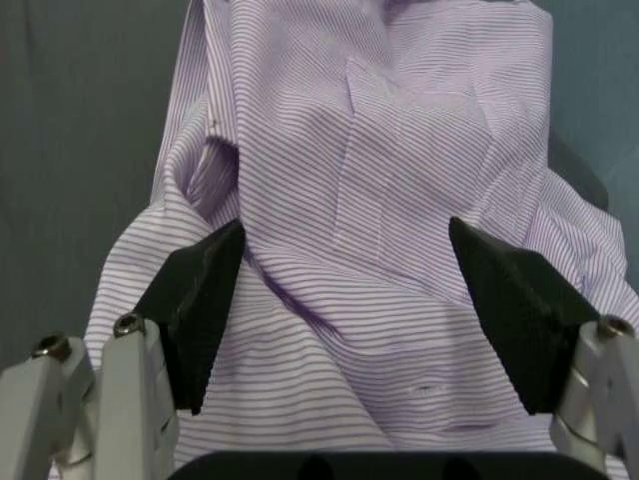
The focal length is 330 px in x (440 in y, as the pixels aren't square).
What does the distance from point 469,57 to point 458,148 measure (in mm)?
69

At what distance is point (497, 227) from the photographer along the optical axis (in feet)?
0.682

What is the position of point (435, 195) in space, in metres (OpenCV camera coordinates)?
(0.070, -0.020, 0.192)

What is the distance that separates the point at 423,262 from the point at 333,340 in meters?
0.068

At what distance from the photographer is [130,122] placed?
232 millimetres

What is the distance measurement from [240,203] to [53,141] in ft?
0.512

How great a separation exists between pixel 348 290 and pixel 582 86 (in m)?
0.405

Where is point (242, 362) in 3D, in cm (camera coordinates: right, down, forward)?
(-3.1, 3.8, 13.6)

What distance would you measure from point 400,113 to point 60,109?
230 millimetres

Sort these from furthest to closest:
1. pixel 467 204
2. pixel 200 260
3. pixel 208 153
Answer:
pixel 467 204, pixel 208 153, pixel 200 260

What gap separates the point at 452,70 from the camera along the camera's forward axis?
22.5cm

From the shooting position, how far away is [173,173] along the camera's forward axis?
0.145 meters

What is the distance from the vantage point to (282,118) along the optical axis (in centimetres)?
16.0

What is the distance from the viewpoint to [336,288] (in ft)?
0.519

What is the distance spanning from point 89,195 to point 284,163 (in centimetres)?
13.5

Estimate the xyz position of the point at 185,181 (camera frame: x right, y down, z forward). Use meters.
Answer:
(-0.062, -0.021, 0.151)

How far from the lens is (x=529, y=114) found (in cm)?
22.0

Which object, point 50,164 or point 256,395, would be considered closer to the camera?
point 256,395

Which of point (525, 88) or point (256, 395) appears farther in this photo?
point (525, 88)

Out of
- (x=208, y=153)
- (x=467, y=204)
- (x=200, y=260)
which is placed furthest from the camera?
(x=467, y=204)

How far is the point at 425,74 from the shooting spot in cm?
22.0

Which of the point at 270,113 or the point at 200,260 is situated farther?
the point at 270,113

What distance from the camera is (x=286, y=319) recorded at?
0.144m
